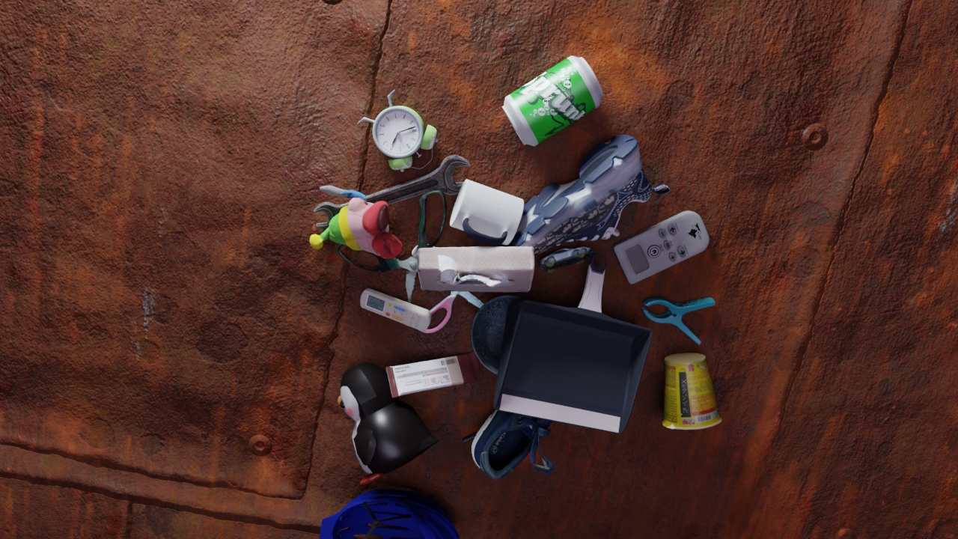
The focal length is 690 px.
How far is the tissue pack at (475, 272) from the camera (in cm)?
107.4
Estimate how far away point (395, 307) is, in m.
1.151
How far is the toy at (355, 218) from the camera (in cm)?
108.4
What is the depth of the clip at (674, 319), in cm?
117.3
